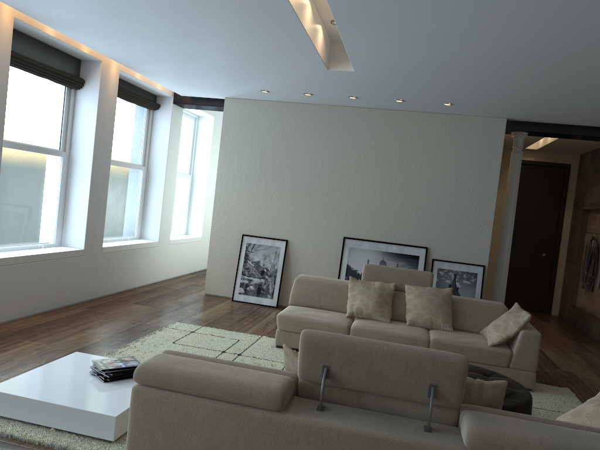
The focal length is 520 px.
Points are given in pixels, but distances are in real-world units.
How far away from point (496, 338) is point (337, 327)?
1546 millimetres

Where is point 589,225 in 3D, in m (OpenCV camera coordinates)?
(4.93, 0.01, 8.85)

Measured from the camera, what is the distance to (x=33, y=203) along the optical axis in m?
5.97

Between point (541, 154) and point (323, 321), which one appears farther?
point (541, 154)

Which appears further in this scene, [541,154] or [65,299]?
[541,154]

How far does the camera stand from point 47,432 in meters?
3.11

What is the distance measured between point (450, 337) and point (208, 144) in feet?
21.1

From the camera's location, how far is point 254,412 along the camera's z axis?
7.83ft

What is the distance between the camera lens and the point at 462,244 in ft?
23.4

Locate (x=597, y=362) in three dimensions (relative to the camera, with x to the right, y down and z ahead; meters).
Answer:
(3.68, 1.71, 6.42)

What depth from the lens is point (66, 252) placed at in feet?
20.1

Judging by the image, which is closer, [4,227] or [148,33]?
[148,33]

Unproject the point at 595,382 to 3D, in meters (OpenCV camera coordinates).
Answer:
(3.15, 1.68, 5.54)

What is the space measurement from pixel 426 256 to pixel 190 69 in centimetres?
396

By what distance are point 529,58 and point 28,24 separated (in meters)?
4.73

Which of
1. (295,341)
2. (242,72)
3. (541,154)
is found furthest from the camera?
(541,154)

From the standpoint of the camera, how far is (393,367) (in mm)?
2414

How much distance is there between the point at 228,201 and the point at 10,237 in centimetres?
302

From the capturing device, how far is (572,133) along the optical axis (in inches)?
279

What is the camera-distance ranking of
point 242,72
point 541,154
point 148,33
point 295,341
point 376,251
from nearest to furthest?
point 148,33 < point 295,341 < point 242,72 < point 376,251 < point 541,154

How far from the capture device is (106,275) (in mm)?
7007

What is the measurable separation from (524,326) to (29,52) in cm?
581

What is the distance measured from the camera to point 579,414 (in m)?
2.74
